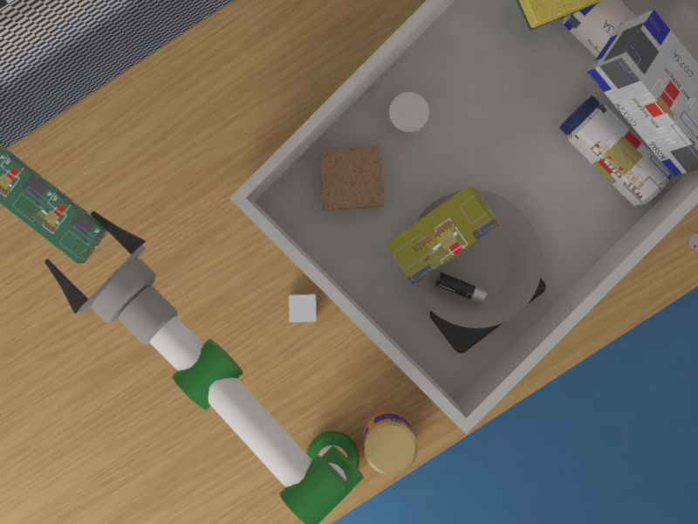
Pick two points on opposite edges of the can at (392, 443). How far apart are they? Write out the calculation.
Real size ≈ 6.4 cm
Opposite edges: (364, 443), (416, 443)
Size in the image = 416 − 364 = 52 px
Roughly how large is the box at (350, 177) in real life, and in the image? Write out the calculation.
Real size ≈ 7.7 cm
Opposite edges: (321, 180), (381, 175)
Size in the image = √((381 − 321)² + (180 − 175)²) = 60 px
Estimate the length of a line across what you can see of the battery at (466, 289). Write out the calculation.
Real size ≈ 6.5 cm
Opposite edges: (437, 278), (484, 297)
Size in the image = √((484 − 437)² + (297 − 278)²) = 51 px
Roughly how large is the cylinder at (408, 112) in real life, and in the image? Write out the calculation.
Real size ≈ 5.3 cm
Opposite edges: (408, 92), (408, 134)
Size in the image = 134 − 92 = 42 px
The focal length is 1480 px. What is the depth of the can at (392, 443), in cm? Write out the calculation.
Distance = focal length × real size / size in the image = 1480 × 6.4 / 52 = 182.2 cm
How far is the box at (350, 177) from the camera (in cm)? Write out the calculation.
Distance = focal length × real size / size in the image = 1480 × 7.7 / 60 = 189.9 cm
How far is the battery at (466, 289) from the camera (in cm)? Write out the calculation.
Distance = focal length × real size / size in the image = 1480 × 6.5 / 51 = 188.6 cm
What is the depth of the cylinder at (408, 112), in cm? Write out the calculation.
Distance = focal length × real size / size in the image = 1480 × 5.3 / 42 = 186.8 cm
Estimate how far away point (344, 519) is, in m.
2.715
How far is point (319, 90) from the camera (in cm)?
194.1
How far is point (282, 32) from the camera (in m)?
1.940
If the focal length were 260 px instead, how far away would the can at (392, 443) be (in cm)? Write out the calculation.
Distance = focal length × real size / size in the image = 260 × 6.4 / 52 = 32.0 cm
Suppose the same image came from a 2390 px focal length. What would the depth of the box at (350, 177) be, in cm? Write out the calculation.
Distance = focal length × real size / size in the image = 2390 × 7.7 / 60 = 306.7 cm
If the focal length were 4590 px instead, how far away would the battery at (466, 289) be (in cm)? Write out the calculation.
Distance = focal length × real size / size in the image = 4590 × 6.5 / 51 = 585.0 cm
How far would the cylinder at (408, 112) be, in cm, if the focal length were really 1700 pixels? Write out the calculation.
Distance = focal length × real size / size in the image = 1700 × 5.3 / 42 = 214.5 cm
